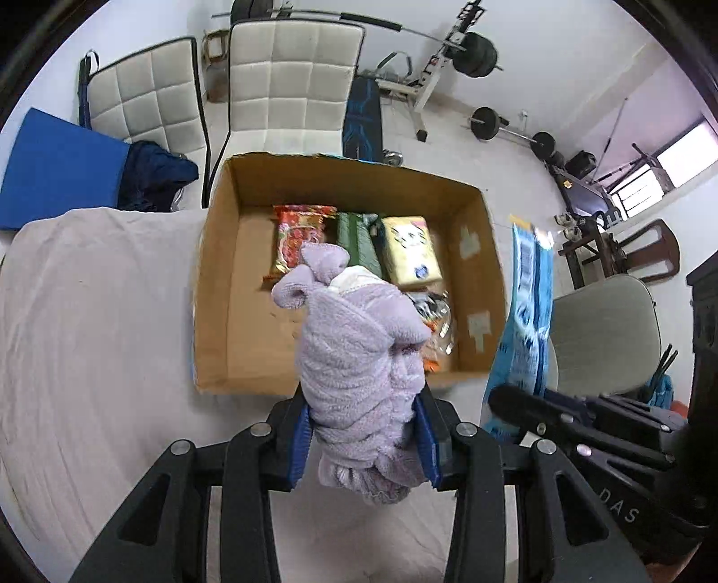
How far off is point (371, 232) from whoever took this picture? About 34.2 cm
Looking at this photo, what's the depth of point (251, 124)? About 72.1 cm
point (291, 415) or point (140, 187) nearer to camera Point (291, 415)
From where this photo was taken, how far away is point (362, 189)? About 33.4 cm
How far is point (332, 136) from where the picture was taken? About 81.1 cm
